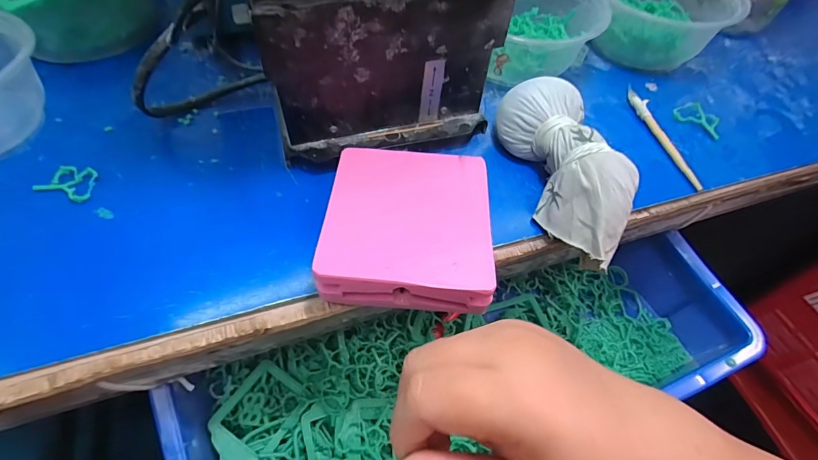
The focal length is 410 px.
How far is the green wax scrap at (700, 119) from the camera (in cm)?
34.9
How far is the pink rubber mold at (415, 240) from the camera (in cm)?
25.7
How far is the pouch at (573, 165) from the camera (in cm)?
27.8
